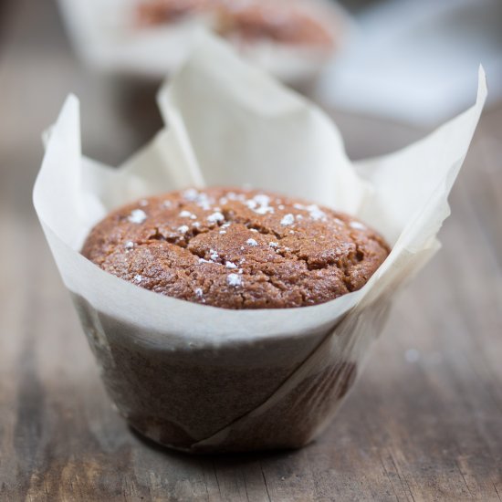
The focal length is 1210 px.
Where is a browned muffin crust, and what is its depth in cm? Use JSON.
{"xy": [235, 248], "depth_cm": 28.0}
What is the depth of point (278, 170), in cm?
35.0
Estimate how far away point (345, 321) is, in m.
0.272
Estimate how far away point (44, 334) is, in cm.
34.4
